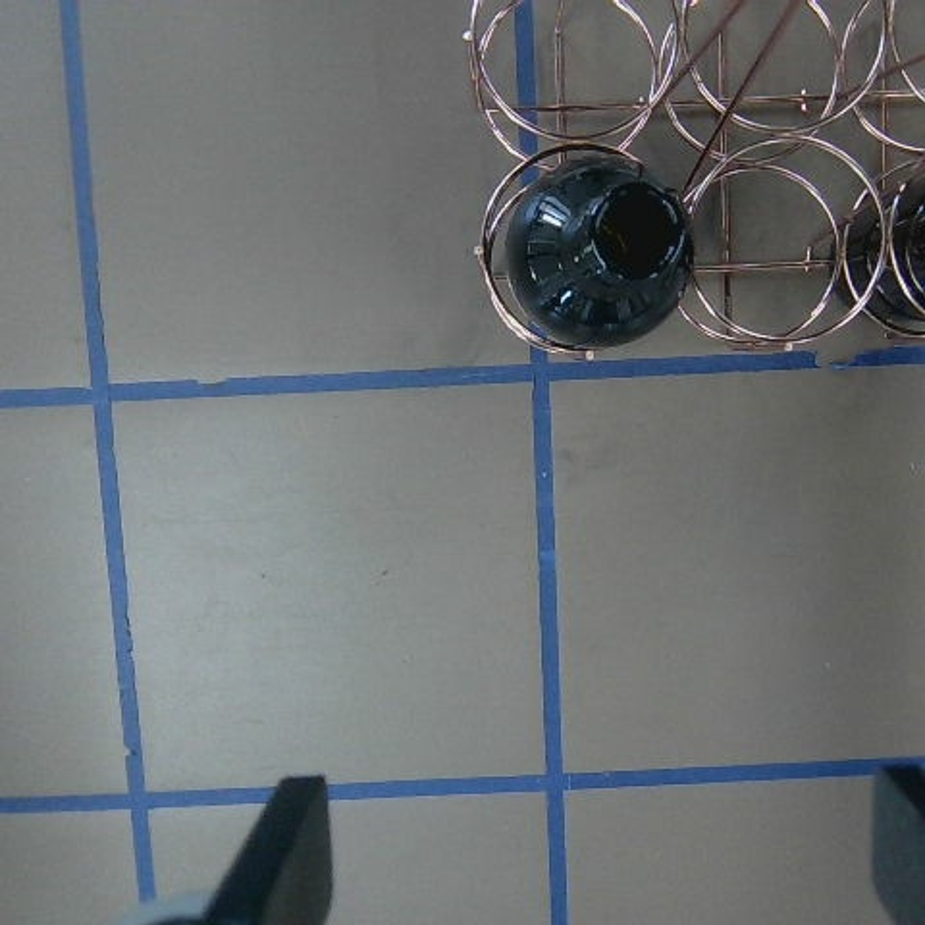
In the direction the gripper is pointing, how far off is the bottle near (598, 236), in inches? 3.4 inches in the pointing direction.
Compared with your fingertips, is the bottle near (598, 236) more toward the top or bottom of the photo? The bottle near (598, 236) is nearer the top of the photo than the fingertips.
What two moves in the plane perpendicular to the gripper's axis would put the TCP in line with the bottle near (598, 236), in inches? Move the gripper 0.2 inches to the right and 4.4 inches up.
